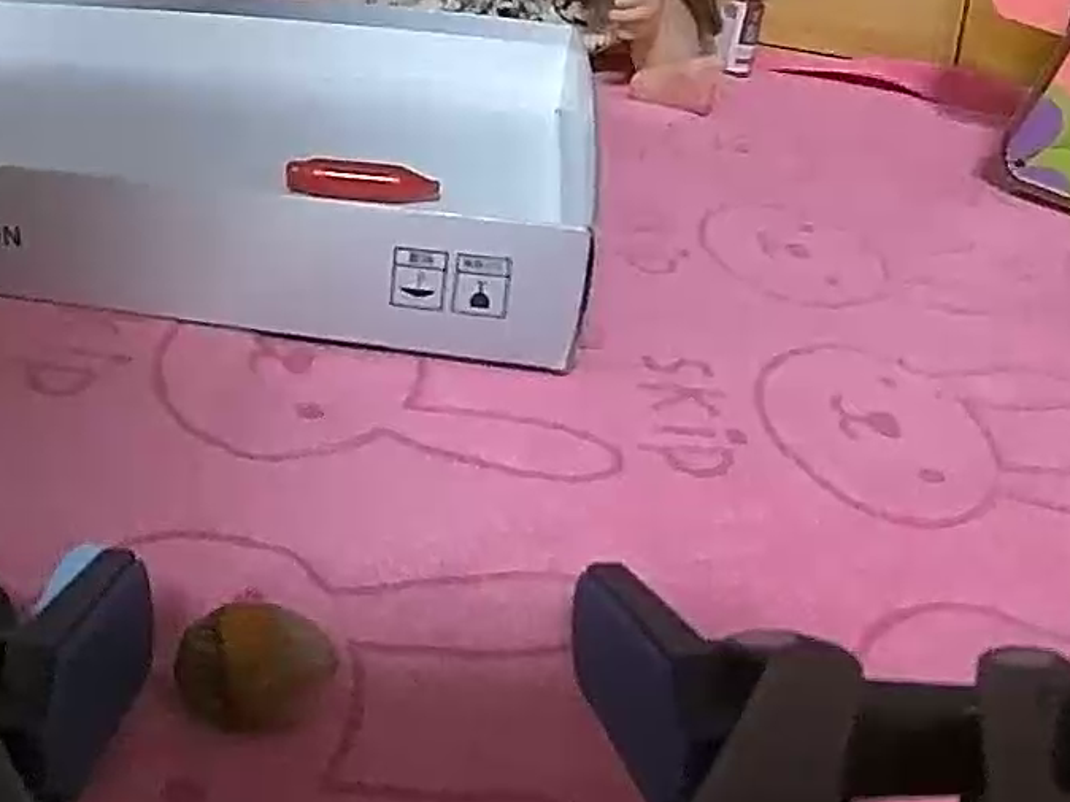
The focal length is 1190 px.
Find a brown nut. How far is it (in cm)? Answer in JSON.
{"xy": [253, 669], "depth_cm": 16.4}
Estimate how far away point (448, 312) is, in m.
0.268
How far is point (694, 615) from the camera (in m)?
0.198
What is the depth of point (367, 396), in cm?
25.9
